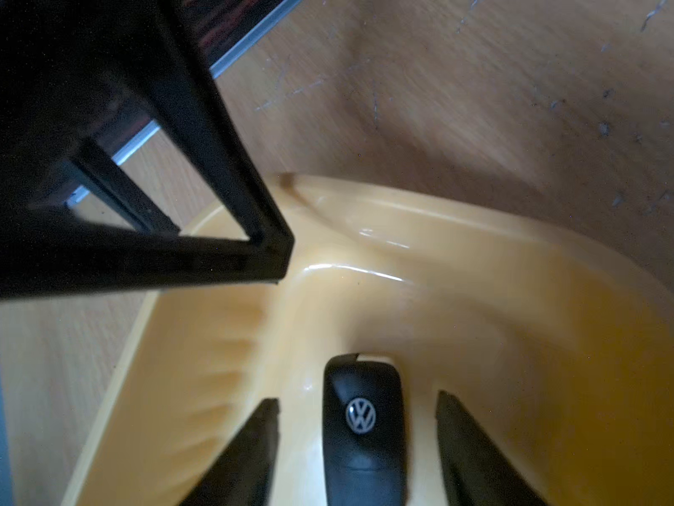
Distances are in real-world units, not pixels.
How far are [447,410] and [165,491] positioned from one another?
0.107 metres

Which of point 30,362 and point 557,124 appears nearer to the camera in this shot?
point 557,124

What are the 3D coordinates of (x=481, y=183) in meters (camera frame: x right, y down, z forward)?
(0.074, -0.033, 0.141)

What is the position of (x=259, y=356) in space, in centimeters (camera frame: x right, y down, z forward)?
(-4.0, 5.0, 15.1)

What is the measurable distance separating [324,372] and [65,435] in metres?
0.188

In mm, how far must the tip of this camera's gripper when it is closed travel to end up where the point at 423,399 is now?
48

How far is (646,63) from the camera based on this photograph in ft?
0.425

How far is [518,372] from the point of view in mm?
118

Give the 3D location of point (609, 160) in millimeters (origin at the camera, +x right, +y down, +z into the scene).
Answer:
(128, -41, 125)

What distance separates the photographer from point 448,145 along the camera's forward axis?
151 millimetres

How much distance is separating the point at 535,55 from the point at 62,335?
0.343 m

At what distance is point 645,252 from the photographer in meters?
0.113

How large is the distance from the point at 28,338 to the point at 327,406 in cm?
24.4

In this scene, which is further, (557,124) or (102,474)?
(557,124)

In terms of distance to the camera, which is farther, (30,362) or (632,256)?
(30,362)

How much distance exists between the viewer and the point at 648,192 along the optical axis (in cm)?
11.8

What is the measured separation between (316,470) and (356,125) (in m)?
0.174

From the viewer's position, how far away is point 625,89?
0.427 ft

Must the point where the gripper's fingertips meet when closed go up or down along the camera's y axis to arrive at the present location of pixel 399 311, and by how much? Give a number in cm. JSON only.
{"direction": "up", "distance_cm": 2.3}

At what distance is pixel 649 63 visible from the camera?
0.424ft

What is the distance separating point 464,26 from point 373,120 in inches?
2.96

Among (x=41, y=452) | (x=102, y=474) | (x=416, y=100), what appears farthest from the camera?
(x=41, y=452)

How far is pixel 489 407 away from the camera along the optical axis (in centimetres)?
11.8

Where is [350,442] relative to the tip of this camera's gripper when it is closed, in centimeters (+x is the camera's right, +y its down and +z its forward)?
(0.0, 2.0, 1.6)

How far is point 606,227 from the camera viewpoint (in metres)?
0.120

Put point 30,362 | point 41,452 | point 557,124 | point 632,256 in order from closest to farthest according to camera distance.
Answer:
point 632,256, point 557,124, point 41,452, point 30,362

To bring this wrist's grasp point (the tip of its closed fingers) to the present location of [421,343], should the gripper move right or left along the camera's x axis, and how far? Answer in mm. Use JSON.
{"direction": "right", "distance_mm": 35}
